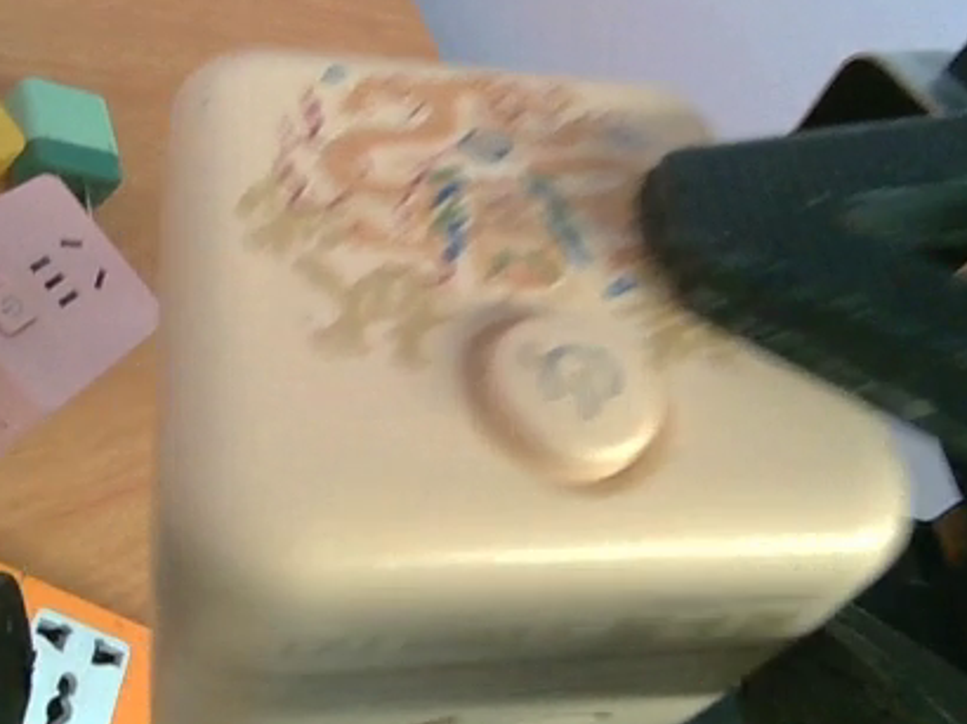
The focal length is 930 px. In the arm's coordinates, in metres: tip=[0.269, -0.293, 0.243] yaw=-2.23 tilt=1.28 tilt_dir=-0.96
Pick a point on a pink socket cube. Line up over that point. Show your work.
Pink socket cube: at (8, 305)
Spot straight below the gripper: (380, 626)
Gap right in the picture ~ -0.005 m
Gap up in the picture ~ 0.124 m
Picture right, in the arm's axes = (cos(yaw), sin(yaw)) = (cos(-2.23), sin(-2.23)) = (-0.612, -0.790)
Picture up, in the arm's axes = (-sin(yaw), cos(yaw)) = (0.790, -0.612)
Move = gap right * picture right + gap up * picture up = -0.005 * (-0.612, -0.790) + 0.124 * (0.790, -0.612) = (0.101, -0.072) m
Target = tip + move = (0.269, -0.293) + (0.101, -0.072) = (0.370, -0.365) m
Length of the move = sqrt(0.101**2 + (-0.072)**2) = 0.124 m
Lined up before the move (within 0.02 m)? 0.124 >= 0.02, so no
